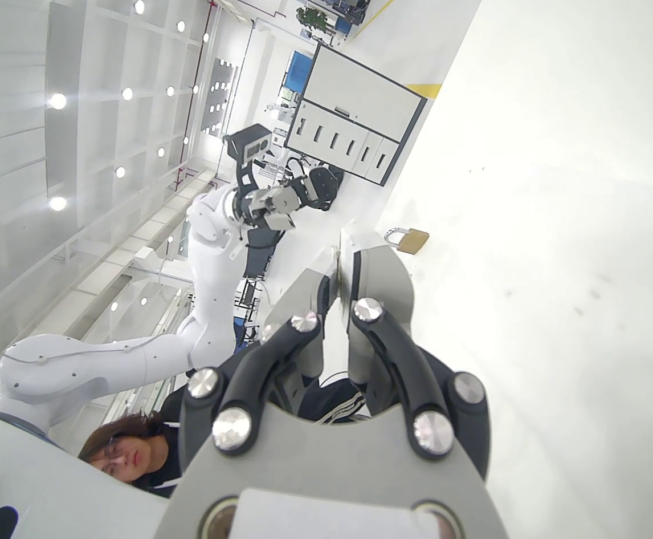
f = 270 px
<question>Distance, the spot at <59, 14> to the spot at <102, 272>? I need it in inches. Roughly is fine.</question>
<answer>It's about 138 inches.</answer>
<question>Distance, the spot at <216, 400> to the spot at <430, 280>? I need it in inches. Roughly is fine.</question>
<answer>It's about 14 inches.</answer>
<question>Distance, the spot at <535, 471> to the spot at <208, 69>? I need it in inches. Roughly is fine.</question>
<answer>It's about 296 inches.</answer>
